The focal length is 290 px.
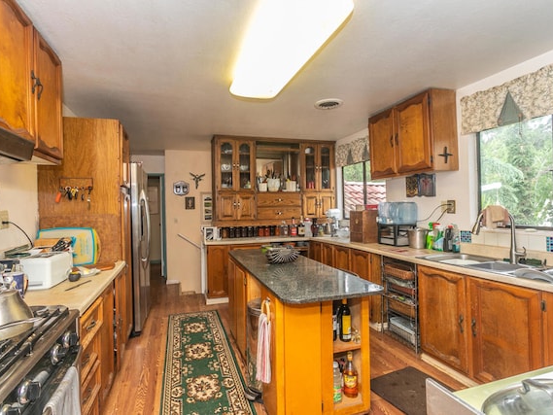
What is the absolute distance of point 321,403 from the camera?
163cm

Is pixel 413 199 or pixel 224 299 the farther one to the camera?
pixel 224 299

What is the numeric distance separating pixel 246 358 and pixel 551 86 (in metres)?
2.93

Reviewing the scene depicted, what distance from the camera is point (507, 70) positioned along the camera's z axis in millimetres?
2354

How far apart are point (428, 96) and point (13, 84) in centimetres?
301

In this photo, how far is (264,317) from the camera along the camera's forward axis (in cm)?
171

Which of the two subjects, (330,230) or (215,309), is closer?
(215,309)

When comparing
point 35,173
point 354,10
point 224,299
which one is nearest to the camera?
point 354,10

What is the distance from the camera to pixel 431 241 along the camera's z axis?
2.96 meters

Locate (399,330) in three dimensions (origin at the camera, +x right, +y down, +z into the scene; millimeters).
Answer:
(1160, 1166, 2766)

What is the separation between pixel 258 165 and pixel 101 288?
3178 millimetres

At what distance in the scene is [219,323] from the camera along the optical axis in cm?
332

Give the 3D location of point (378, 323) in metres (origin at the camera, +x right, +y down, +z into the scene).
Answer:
(1.06, 1.21, 3.06)

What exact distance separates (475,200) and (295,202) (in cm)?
245

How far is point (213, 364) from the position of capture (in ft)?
7.88

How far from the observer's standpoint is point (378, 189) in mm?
4129

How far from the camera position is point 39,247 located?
2010 mm

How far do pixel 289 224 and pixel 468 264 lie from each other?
271 cm

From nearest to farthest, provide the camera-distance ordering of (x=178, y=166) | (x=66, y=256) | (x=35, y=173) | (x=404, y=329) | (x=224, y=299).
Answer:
(x=66, y=256) < (x=35, y=173) < (x=404, y=329) < (x=224, y=299) < (x=178, y=166)

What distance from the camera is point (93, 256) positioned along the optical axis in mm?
2316

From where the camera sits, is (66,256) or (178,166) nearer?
(66,256)

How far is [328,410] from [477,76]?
2775 mm

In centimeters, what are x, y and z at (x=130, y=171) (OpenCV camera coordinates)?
(-150, -37, 290)
